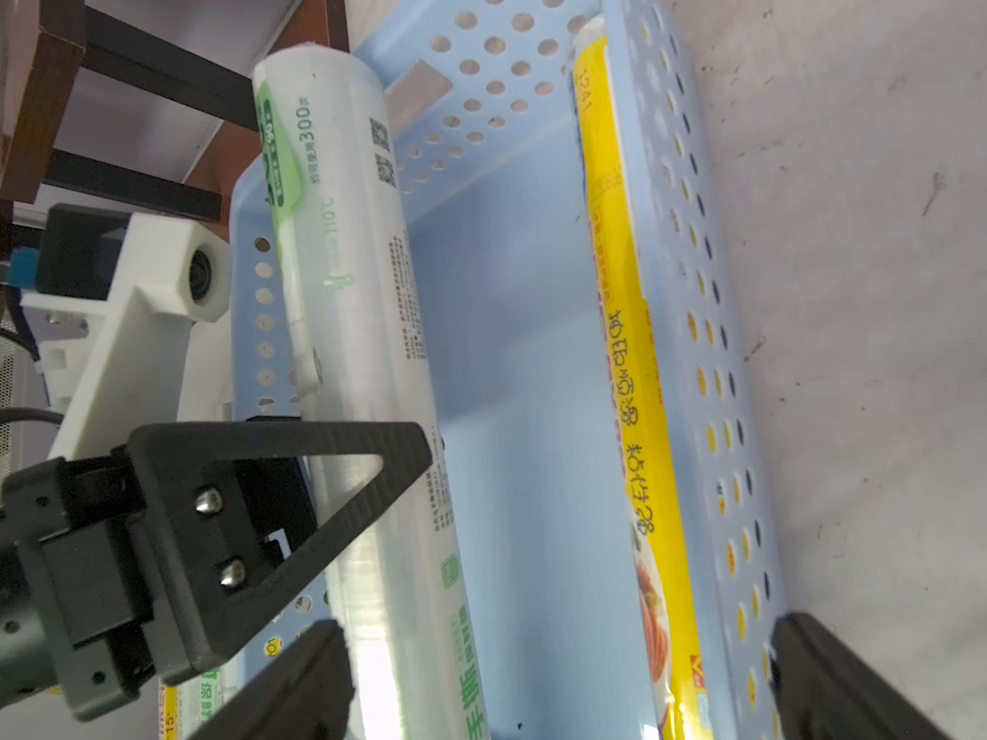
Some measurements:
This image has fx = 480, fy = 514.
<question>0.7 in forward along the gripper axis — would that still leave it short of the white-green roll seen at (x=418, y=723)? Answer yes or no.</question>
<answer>yes</answer>
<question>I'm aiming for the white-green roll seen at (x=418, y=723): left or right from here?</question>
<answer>left</answer>
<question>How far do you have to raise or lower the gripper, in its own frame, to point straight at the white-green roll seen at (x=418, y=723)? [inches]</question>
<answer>down: 3.3</answer>
